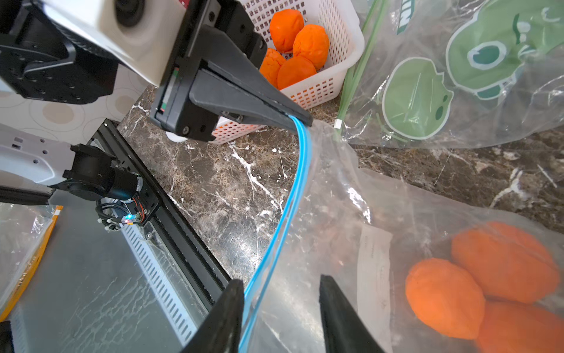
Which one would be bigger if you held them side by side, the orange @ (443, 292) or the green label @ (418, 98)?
The green label.
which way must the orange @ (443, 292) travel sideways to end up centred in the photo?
Left.
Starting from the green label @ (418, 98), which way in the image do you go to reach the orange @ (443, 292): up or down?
Down.
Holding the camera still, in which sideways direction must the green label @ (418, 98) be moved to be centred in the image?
Left.
